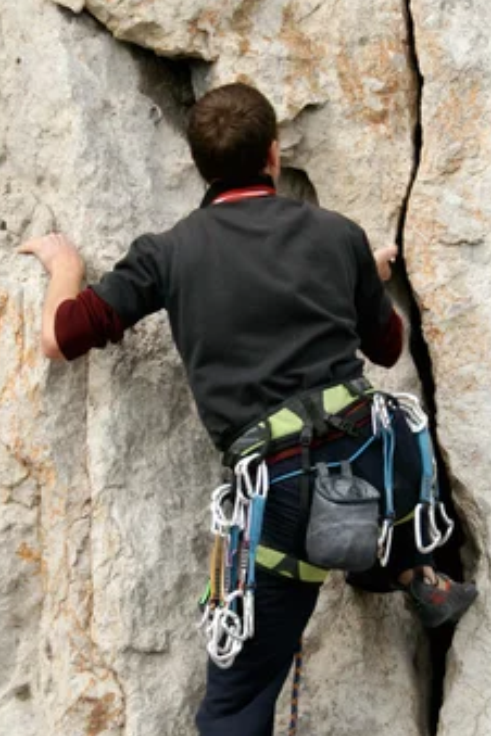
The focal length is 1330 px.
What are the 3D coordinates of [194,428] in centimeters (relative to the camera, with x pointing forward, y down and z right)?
(389, 18, -15)

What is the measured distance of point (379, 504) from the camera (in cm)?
351

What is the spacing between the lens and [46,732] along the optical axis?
3720mm

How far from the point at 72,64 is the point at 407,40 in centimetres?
105

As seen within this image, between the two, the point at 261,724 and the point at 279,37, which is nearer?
the point at 261,724

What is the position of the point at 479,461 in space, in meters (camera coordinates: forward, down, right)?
(3.93, 0.28, 0.69)

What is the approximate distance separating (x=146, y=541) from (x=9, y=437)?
0.49 meters

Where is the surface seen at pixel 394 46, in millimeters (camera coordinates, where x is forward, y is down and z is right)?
(4131, -995, 461)

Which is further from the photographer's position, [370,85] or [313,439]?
[370,85]

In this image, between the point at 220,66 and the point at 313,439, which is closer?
the point at 313,439

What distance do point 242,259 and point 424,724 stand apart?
5.35 ft

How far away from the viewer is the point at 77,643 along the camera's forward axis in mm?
3699

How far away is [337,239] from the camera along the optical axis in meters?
3.55

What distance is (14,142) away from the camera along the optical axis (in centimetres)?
403

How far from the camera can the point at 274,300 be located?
340 cm

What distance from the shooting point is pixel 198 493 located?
3.87 m

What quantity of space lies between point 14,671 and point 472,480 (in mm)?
1438

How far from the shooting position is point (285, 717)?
3.90m

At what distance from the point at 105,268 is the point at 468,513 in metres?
1.30

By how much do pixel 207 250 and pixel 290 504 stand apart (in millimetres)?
683

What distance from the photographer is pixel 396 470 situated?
357 centimetres
